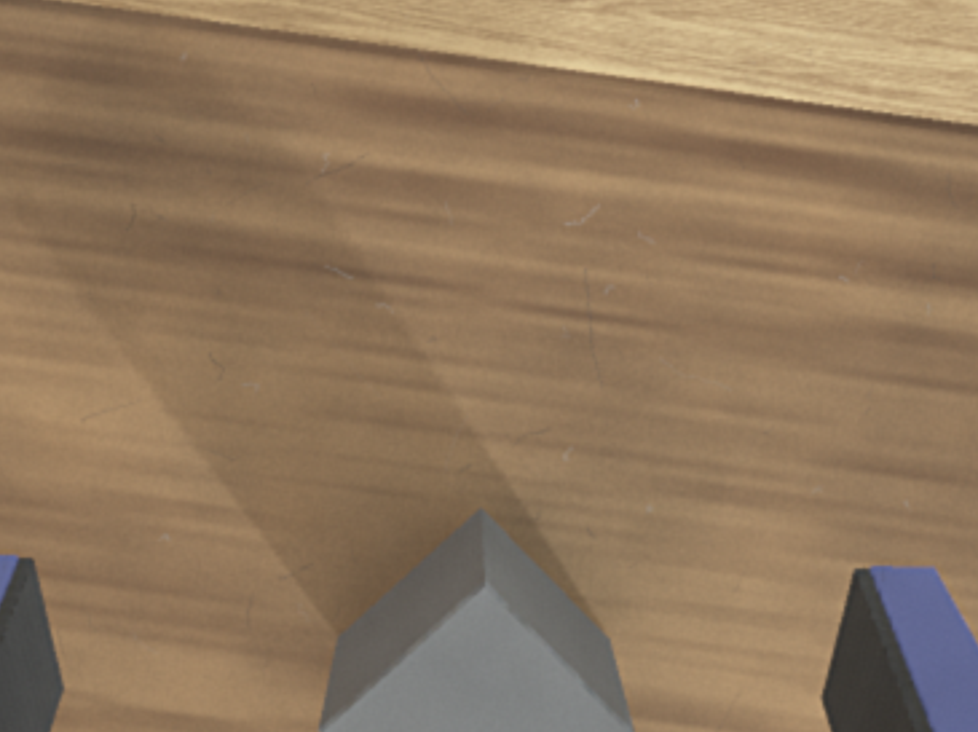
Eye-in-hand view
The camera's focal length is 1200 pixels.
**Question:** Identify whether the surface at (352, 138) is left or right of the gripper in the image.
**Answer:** Left

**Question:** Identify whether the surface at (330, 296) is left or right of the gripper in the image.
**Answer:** Left

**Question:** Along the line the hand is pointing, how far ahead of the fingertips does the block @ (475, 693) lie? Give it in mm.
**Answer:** Approximately 45 millimetres

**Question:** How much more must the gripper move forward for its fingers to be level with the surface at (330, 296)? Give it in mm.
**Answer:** Approximately 100 millimetres

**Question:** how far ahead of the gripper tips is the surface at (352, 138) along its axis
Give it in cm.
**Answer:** Approximately 11.2 centimetres

